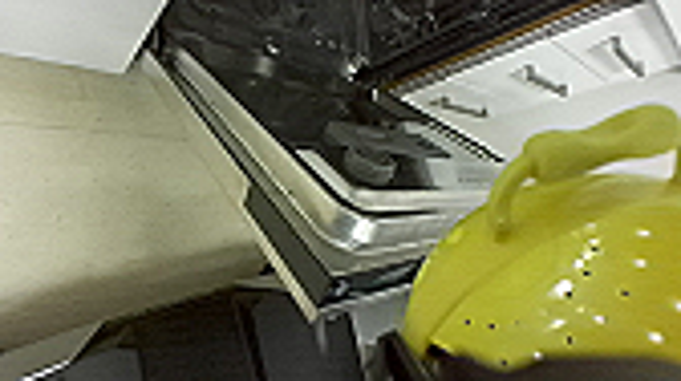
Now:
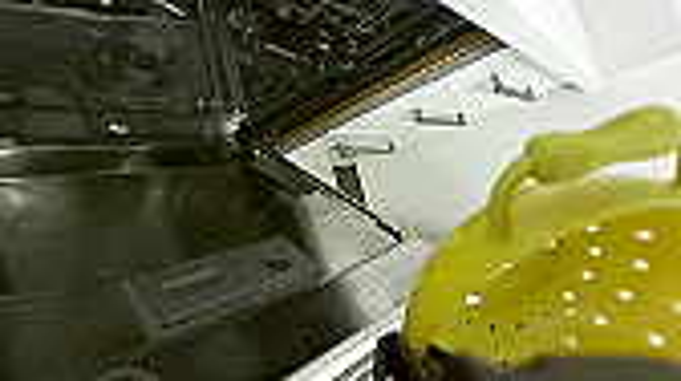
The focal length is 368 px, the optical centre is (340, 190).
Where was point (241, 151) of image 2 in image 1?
[361, 88]
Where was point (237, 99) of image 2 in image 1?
[361, 45]
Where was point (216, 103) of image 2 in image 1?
[344, 46]
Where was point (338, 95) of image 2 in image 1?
[463, 43]
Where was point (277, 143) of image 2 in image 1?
[392, 86]
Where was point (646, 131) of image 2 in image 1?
on the gripper
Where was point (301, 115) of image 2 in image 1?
[420, 62]
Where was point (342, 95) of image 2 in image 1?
[466, 43]
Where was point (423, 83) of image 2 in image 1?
[548, 35]
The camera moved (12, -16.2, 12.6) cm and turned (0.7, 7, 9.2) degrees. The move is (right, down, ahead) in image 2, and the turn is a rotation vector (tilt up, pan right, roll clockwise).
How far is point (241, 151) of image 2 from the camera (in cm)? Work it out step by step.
Same point in image 1: (361, 88)
Lens distortion: small
Without the rotation = (361, 88) rotated by (-0.7, -7, -9.2) degrees = (300, 94)
Parallax in x = 300 − 241 = 59 px
Pixels from centre = 300 − 340 = -40 px
Depth = (focal length × move right − pixels from centre × move ahead) ÷ parallax = (368 × 12 − (-40) × 12.6) ÷ 59 = (4416 − (-504)) ÷ 59 = 4920 ÷ 59 = 83.4 cm
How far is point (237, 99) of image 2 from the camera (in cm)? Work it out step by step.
Same point in image 1: (361, 45)
Lens distortion: small
Without the rotation = (361, 45) rotated by (-0.7, -7, -9.2) degrees = (293, 52)
Parallax in x = 293 − 237 = 56 px
Pixels from centre = 293 − 340 = -47 px
Depth = (focal length × move right − pixels from centre × move ahead) ÷ parallax = (368 × 12 − (-47) × 12.6) ÷ 56 = (4416 − (-592.2)) ÷ 56 = 5008.2 ÷ 56 = 89.4 cm
